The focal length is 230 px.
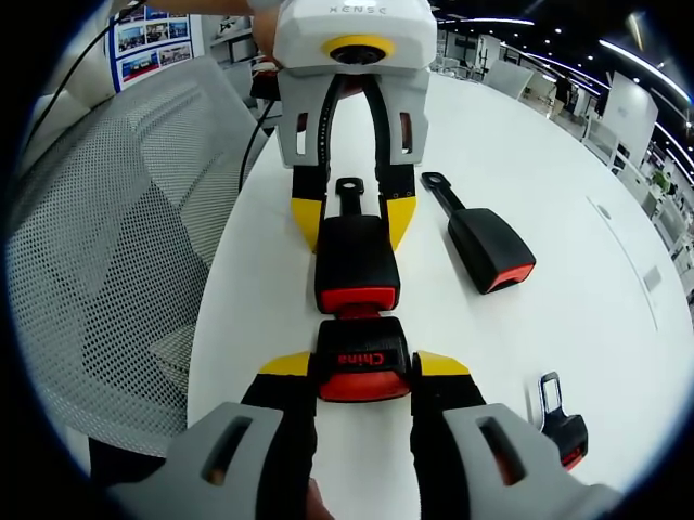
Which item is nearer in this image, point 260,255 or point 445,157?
point 260,255

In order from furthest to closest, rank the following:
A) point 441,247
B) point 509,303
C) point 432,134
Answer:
point 432,134
point 441,247
point 509,303

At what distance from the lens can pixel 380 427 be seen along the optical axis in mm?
110

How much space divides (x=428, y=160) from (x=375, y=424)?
312 mm

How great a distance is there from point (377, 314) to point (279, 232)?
0.123m

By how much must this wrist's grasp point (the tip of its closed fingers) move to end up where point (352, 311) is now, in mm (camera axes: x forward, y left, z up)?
(13, 5, 29)

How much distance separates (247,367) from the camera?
130mm

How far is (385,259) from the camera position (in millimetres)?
146

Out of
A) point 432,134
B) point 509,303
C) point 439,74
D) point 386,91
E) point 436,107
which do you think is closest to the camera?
point 386,91

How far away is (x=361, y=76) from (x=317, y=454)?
23.5 centimetres

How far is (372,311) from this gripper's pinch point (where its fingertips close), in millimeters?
33

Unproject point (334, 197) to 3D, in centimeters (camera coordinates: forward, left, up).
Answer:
(23.3, 2.1, 6.3)

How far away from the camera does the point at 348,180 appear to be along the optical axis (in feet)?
0.800

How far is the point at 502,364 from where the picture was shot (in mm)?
129

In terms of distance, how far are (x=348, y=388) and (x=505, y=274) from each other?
0.431 ft

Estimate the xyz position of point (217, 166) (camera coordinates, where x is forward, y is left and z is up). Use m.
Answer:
(0.245, 0.180, 0.121)

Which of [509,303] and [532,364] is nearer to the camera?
[532,364]

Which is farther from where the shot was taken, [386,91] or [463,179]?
[463,179]

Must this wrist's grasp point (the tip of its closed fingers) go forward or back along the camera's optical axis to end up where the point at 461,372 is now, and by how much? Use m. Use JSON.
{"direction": "back", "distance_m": 0.041}

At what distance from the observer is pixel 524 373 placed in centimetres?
12.2

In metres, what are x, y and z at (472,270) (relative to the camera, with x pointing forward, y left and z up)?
(0.163, -0.091, -0.009)

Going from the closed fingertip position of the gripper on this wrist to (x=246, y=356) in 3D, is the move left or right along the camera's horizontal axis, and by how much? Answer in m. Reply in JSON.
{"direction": "left", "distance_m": 0.078}

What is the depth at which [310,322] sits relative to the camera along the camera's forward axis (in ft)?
0.501

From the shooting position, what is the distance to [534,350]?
132 millimetres

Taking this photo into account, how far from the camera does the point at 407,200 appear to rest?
0.508 ft

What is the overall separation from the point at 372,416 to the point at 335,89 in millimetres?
198
